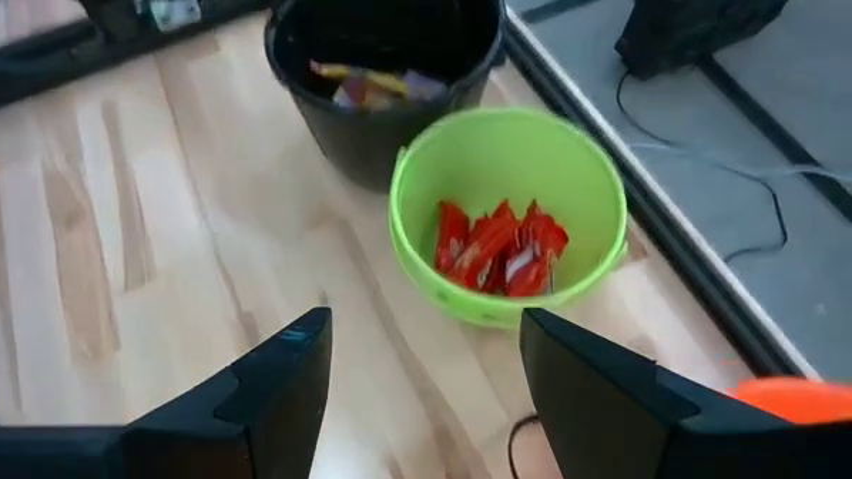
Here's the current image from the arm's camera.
With respect to the TCP, which is closer, the black bucket at column 435, row 37 or the lime green bucket at column 496, row 154? Answer: the lime green bucket
